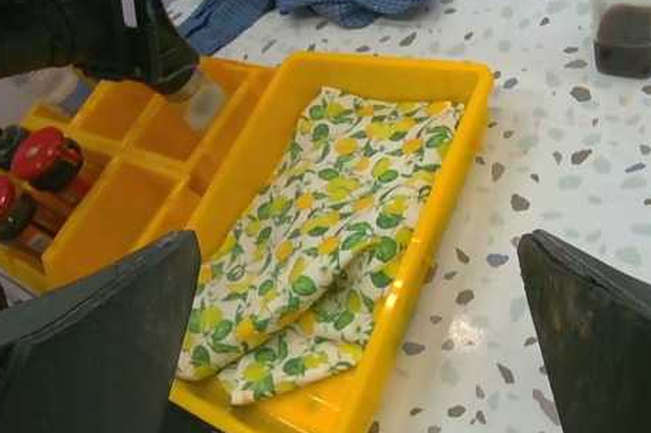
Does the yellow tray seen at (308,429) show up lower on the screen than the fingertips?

Yes.

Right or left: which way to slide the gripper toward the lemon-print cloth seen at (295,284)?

Left, no doubt.

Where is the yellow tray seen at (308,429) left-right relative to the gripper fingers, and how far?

4.3cm left, roughly.

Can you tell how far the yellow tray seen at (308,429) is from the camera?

Estimated at 45.9cm.

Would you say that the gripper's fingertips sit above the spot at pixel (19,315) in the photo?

Yes.

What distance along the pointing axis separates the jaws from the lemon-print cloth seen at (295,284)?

The lemon-print cloth seen at (295,284) is 14.7cm ahead.

